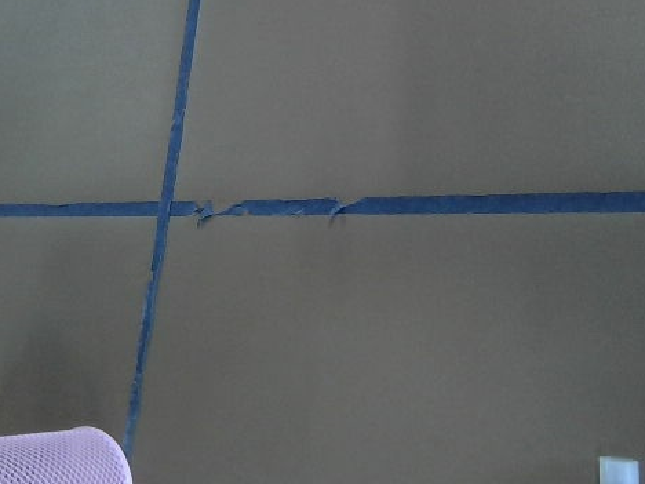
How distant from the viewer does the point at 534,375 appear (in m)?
0.300

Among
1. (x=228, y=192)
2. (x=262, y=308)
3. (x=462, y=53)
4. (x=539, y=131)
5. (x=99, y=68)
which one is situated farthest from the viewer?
(x=99, y=68)

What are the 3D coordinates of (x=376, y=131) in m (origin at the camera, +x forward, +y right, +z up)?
(0.360, 0.031, 0.063)

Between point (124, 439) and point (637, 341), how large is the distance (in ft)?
0.966

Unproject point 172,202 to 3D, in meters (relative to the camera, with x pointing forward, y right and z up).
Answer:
(0.417, -0.097, 0.026)

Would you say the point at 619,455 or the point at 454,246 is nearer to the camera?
the point at 619,455

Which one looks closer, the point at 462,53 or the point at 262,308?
the point at 462,53

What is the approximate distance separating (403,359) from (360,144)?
0.403 feet

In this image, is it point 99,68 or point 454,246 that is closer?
point 454,246

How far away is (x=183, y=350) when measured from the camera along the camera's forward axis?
1.284ft

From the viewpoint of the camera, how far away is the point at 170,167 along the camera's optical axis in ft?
1.390

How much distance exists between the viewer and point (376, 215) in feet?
1.150

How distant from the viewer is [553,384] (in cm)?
29.5

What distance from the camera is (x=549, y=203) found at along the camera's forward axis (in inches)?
12.20

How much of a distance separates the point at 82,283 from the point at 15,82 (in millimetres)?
192

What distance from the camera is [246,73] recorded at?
16.18 inches

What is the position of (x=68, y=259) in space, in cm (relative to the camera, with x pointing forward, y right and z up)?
(44.9, -17.6, -1.2)

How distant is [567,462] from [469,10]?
0.238m

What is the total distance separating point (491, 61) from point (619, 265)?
4.99 inches

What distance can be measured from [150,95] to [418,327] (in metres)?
0.252

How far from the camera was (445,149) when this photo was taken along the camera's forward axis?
33.9 cm

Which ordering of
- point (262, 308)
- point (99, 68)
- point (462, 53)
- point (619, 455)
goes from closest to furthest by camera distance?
point (619, 455), point (462, 53), point (262, 308), point (99, 68)

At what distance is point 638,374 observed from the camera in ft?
0.919
